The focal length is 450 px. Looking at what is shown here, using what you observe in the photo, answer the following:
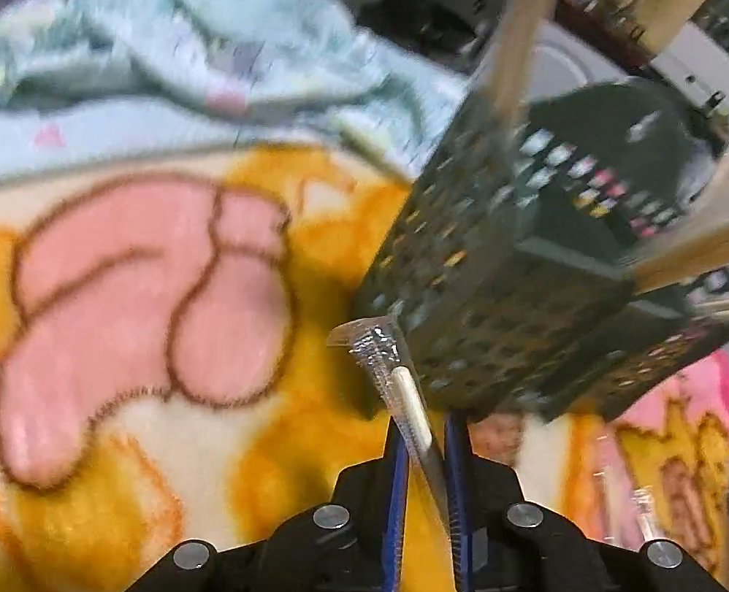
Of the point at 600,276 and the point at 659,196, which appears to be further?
the point at 659,196

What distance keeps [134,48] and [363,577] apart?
302 millimetres

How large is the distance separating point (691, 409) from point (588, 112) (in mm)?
289

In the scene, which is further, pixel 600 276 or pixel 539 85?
pixel 539 85

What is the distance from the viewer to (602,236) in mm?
156

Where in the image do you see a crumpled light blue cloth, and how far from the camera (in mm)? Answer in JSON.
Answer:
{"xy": [127, 64], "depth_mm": 230}

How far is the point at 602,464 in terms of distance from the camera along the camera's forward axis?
0.731 feet

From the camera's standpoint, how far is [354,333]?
0.407 feet

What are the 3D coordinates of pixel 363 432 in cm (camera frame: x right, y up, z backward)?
(-0.1, -5.6, -18.2)

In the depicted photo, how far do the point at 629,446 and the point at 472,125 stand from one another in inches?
8.87

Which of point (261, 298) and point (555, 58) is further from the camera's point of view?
point (555, 58)

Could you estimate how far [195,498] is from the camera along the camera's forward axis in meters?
0.138

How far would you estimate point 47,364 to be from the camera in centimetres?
14.2

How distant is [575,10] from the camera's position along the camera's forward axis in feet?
3.436

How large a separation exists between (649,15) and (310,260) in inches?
73.11

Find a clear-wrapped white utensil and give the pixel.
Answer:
(402, 386)

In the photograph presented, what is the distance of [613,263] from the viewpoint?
148 mm

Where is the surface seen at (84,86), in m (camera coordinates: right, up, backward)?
(-0.180, 0.133, -0.221)

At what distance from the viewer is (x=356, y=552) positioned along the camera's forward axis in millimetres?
71
